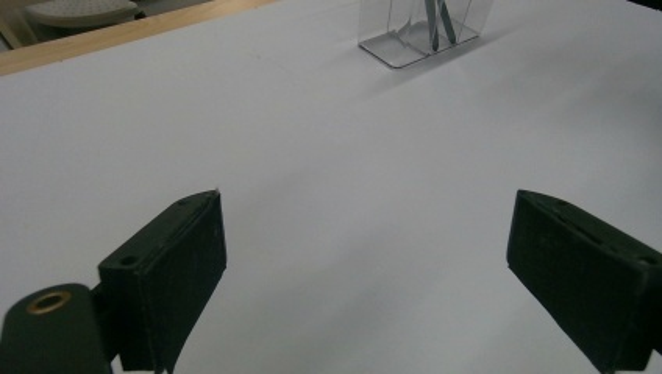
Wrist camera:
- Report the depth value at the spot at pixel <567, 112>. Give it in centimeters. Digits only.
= 27.8
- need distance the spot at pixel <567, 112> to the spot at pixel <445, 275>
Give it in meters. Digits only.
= 0.196
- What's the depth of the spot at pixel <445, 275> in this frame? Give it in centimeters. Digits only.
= 18.4
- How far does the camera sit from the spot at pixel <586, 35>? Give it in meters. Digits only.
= 0.365
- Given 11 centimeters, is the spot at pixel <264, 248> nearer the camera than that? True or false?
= false
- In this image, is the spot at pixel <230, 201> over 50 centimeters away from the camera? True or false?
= false
